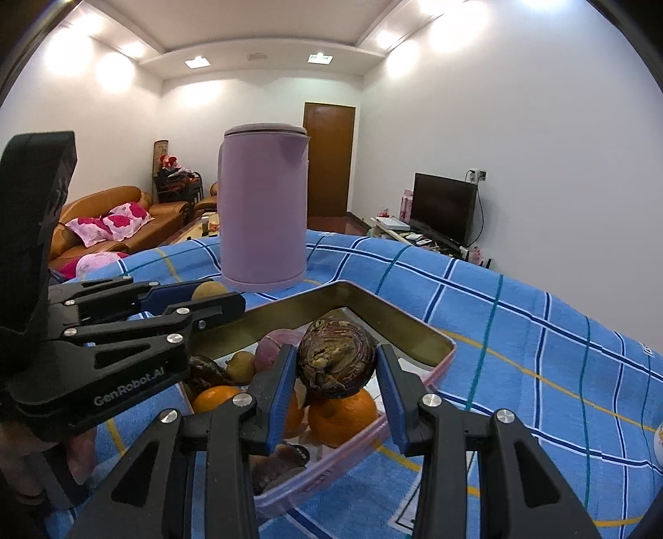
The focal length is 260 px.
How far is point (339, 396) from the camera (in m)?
0.11
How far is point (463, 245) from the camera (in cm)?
155.3
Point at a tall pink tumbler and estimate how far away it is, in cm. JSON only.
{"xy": [263, 169], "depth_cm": 28.1}
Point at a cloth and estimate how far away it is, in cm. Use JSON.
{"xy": [535, 333], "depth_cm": 23.9}
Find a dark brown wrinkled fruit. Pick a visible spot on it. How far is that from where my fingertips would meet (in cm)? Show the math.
Where the fingertips would meet: pixel (337, 356), depth ≈ 12.9 cm
Dark brown wrinkled fruit: pixel (337, 352), depth ≈ 11.1 cm
Ahead = object depth - fingertip depth = 11.1 - 12.9 = -1.8 cm
Right of the fingertips ≈ 0.0 cm
Down from the fingertips ≈ -0.7 cm
Straight-line distance = √(ahead² + right² + down²) = √((-1.8)² + 0.0² + (-0.7)²) = 1.9 cm
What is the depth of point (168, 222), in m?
2.31
